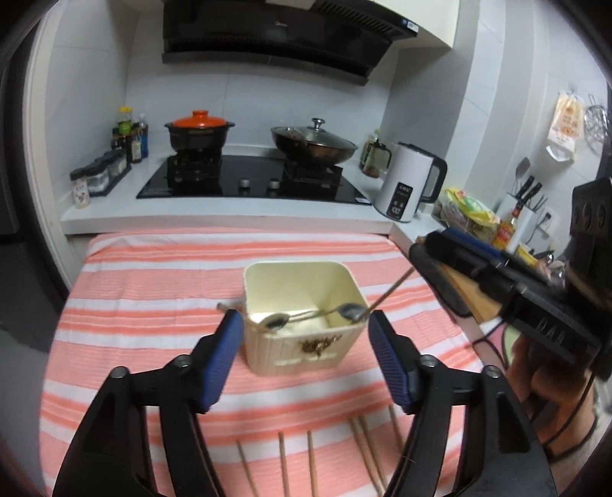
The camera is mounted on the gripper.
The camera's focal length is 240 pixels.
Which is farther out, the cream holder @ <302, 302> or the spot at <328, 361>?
the cream holder @ <302, 302>
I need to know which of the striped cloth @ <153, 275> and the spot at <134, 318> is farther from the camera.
the striped cloth @ <153, 275>
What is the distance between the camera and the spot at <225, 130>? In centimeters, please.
about 68.4 centimetres
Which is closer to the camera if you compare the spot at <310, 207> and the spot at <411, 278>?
the spot at <411, 278>
